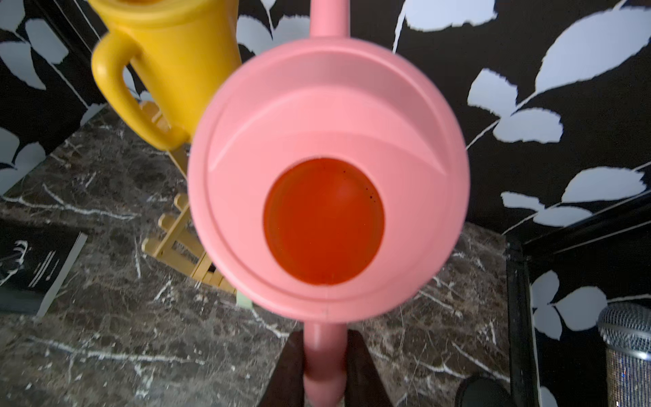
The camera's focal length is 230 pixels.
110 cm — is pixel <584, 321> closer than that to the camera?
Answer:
Yes.
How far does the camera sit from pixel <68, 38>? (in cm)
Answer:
53.1
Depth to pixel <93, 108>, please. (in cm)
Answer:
63.1
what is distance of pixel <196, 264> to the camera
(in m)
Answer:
0.469
